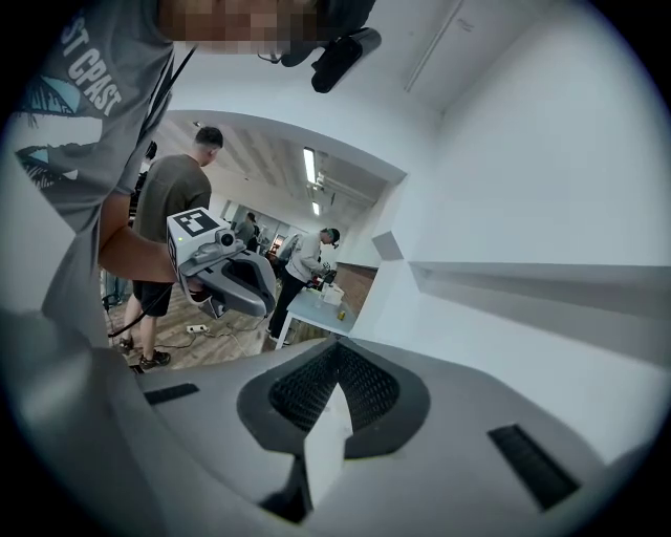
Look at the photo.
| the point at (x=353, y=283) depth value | 2.496 m |
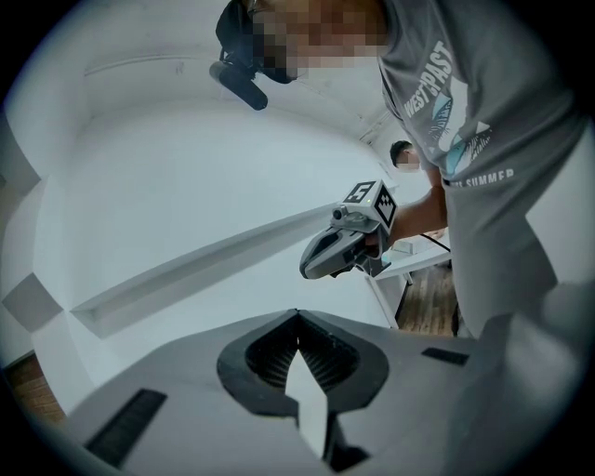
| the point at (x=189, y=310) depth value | 0.502 m |
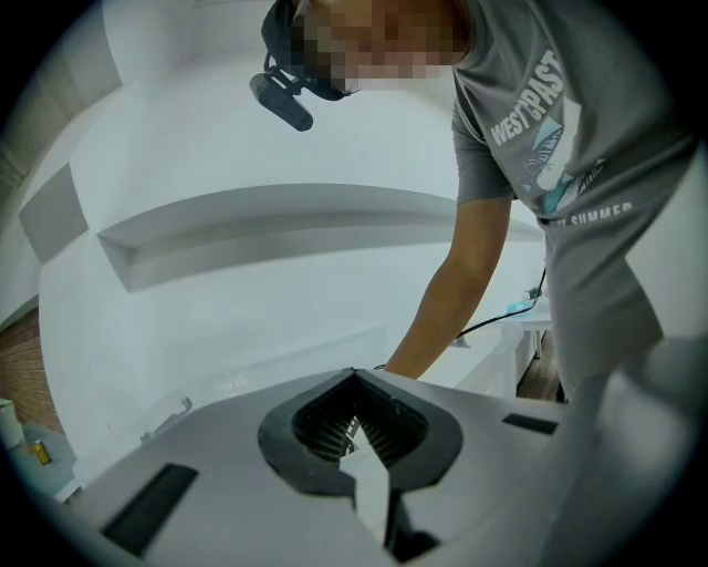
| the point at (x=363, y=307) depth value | 0.552 m |
